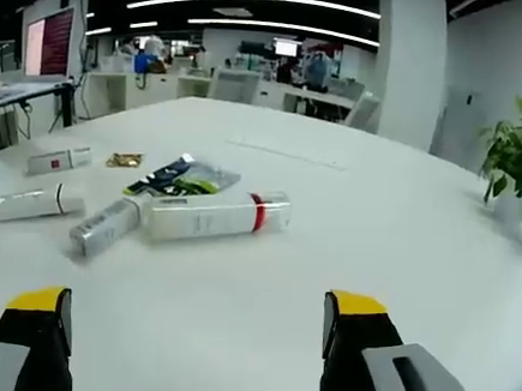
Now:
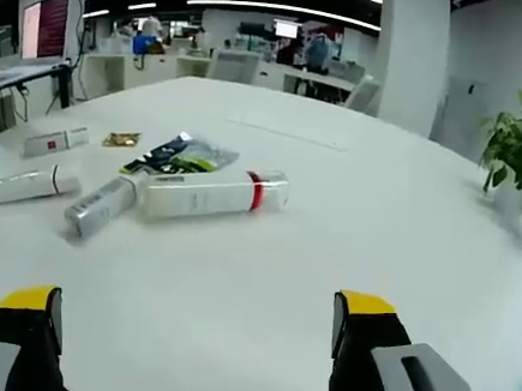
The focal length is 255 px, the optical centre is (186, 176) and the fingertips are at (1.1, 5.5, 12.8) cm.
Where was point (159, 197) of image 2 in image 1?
[162, 219]
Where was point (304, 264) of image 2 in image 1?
[305, 283]
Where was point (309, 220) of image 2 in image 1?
[310, 239]
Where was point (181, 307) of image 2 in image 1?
[185, 326]
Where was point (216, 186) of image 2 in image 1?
[219, 208]
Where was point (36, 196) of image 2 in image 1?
[40, 214]
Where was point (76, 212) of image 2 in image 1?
[81, 233]
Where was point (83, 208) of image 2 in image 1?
[88, 228]
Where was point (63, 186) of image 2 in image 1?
[67, 206]
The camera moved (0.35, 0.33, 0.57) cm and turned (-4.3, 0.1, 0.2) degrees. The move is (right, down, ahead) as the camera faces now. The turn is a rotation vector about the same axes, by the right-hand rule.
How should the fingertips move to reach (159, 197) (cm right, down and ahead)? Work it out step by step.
In image 1: (162, 219)
Lens distortion: small
Corrected for the turn = (162, 219) rotated by (4.3, -0.1, -0.2) degrees = (162, 200)
Parallax in x = 162 - 159 = 3 px, too small to triangulate
Depth by eye ~ 26.1 cm
Right of the camera = (x - centre x) * depth / focal length = (159 - 186) * 26.1 / 255 = -2.8 cm
Down from the camera = (y - centre y) * depth / focal length = (197 - 176) * 26.1 / 255 = 2.1 cm
From the fingertips = (right, down, depth) - fingertips = (-2.8, 2.1, 26.1) - (1.1, 5.5, 12.8) = (-3.9, -3.4, 13.3) cm
Would closing now pinch that exact spot? no
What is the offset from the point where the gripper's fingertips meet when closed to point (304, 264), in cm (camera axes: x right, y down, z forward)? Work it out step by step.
In image 1: (305, 283)
Lens distortion: too large to triangulate
Depth by eye ~ 22.2 cm
Right of the camera ~ 11.6 cm
Down from the camera ~ 8.7 cm
From the fingertips = (right, down, depth) - fingertips = (11.6, 8.7, 22.2) - (1.1, 5.5, 12.8) = (10.5, 3.2, 9.4) cm
Would closing now pinch that exact spot? no
